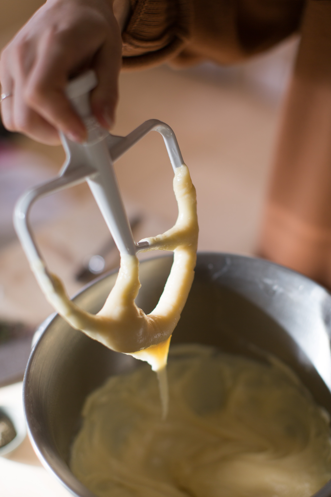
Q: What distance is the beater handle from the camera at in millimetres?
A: around 372 millimetres
